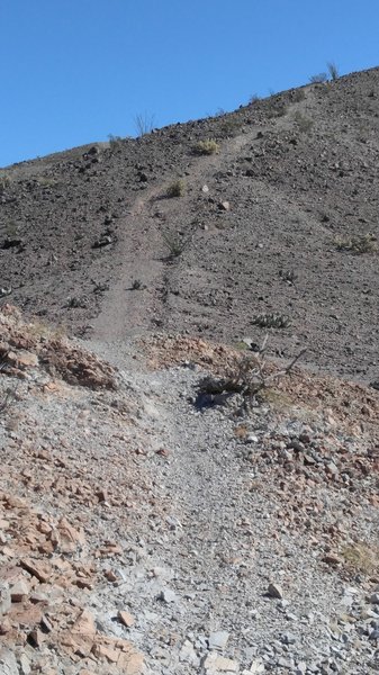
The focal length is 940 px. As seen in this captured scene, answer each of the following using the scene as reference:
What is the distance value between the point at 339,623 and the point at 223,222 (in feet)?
51.4

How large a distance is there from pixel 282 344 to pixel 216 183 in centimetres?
953

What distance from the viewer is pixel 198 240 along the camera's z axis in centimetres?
2034

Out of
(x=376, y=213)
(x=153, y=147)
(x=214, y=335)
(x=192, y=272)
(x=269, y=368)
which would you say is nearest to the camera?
(x=269, y=368)

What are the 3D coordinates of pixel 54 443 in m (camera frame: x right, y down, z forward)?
(-1.14, 0.90, 7.95)

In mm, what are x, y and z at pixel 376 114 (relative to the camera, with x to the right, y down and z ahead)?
(5629, -6731, 28453)

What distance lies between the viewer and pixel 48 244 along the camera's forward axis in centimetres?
2097

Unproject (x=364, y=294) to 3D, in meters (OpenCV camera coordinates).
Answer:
(3.31, -0.82, 17.78)

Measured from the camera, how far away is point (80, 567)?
6.04 m

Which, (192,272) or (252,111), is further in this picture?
(252,111)

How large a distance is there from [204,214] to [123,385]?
12.3 metres

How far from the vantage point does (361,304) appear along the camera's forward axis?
17.2 m

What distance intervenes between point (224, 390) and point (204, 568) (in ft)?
12.8

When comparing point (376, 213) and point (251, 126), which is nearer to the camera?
point (376, 213)

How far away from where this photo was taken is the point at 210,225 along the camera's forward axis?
69.7ft

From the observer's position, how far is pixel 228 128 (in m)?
27.0

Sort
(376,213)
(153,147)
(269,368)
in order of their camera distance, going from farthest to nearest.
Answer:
1. (153,147)
2. (376,213)
3. (269,368)

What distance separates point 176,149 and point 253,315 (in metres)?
10.9

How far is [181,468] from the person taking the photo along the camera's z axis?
867cm

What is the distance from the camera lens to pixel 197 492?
8.20m

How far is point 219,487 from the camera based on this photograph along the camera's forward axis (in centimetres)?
835

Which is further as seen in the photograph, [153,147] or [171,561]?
[153,147]

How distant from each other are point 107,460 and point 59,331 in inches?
155
